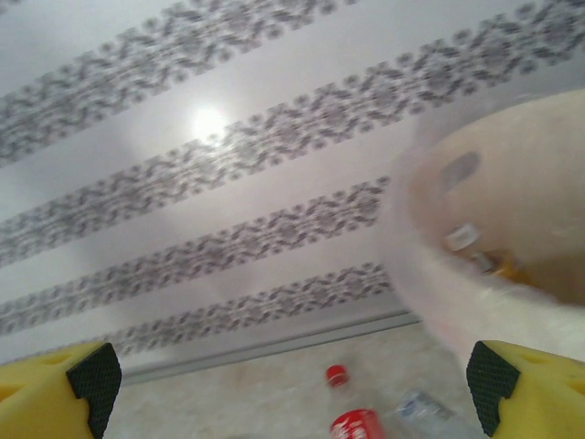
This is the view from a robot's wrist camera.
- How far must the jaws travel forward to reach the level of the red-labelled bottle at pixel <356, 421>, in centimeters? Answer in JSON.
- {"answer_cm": 20.1}
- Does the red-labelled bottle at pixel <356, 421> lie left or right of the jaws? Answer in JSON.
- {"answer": "right"}
